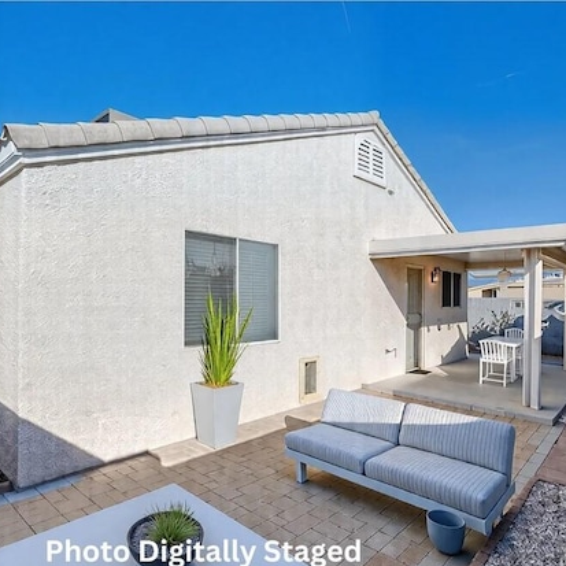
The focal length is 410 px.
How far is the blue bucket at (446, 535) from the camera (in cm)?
290.8
